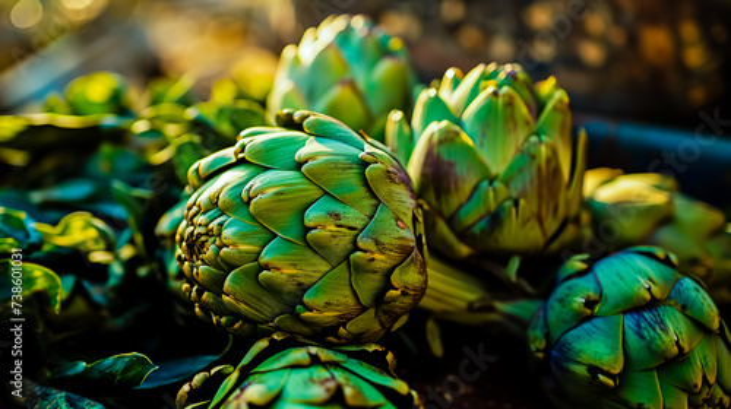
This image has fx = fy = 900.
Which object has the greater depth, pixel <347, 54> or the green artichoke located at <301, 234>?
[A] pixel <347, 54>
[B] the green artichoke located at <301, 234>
A
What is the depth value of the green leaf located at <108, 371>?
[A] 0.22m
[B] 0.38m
B
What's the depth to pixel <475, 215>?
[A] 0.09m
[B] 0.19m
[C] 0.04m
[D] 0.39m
D
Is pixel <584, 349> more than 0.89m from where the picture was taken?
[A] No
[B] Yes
A
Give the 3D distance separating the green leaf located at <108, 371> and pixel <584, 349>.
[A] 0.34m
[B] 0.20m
B
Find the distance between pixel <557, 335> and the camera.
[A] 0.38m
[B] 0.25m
A
